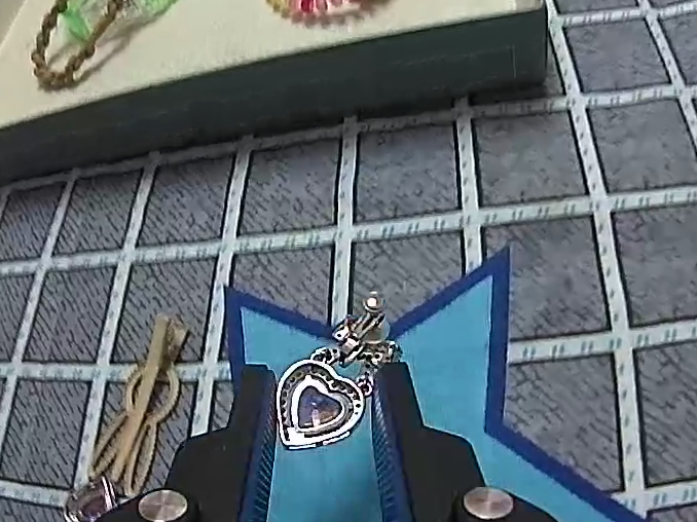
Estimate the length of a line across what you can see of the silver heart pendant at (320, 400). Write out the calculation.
Physical size ≈ 1.8 cm
Opposite edges: (320, 362), (320, 446)
Apparent size = 446 - 362 = 84 px
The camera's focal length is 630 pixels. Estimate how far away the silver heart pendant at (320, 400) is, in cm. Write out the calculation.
Distance from the camera = focal length × physical size / apparent size = 630 × 1.8 / 84 = 13.5 cm
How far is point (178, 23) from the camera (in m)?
0.283
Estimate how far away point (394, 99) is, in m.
0.214
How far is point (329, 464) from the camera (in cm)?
16.0
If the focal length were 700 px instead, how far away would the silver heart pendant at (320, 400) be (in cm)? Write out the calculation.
Distance from the camera = focal length × physical size / apparent size = 700 × 1.8 / 84 = 15.0 cm
